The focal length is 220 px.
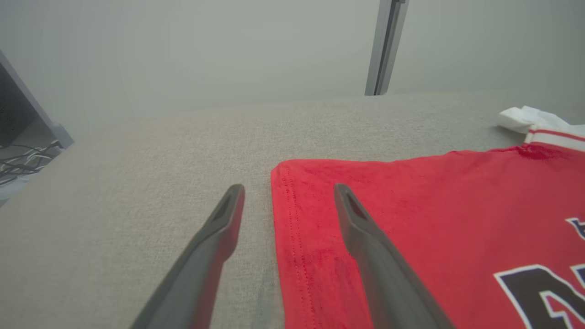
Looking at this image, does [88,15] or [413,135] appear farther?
[88,15]

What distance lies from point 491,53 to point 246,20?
660 mm

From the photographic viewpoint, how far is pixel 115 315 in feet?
0.451

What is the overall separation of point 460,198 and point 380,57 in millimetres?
522

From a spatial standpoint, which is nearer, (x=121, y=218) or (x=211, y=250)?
(x=211, y=250)

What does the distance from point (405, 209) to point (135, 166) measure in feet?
0.926

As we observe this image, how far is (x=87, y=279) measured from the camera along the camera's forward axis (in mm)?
156

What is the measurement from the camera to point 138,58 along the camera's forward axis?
54.6 centimetres

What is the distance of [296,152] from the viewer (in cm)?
24.5

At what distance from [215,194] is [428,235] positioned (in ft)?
0.577

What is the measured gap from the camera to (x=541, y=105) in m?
0.327

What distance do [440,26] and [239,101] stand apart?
55.7cm

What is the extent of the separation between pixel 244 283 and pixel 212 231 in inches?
3.62

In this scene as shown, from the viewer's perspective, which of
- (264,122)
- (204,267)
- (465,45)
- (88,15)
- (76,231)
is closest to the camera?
(204,267)

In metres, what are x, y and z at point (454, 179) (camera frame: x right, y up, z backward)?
(0.144, -0.018, -0.195)

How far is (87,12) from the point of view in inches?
18.57

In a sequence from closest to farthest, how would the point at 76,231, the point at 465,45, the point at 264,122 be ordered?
the point at 76,231
the point at 264,122
the point at 465,45

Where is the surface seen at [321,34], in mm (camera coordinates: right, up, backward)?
(75, 304, -543)

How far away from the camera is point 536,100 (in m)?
0.345

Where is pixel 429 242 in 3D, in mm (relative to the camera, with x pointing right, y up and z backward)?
(97, -58, -155)

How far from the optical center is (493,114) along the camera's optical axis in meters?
0.293

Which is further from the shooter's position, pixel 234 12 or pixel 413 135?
pixel 234 12

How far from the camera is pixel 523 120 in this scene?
9.09 inches
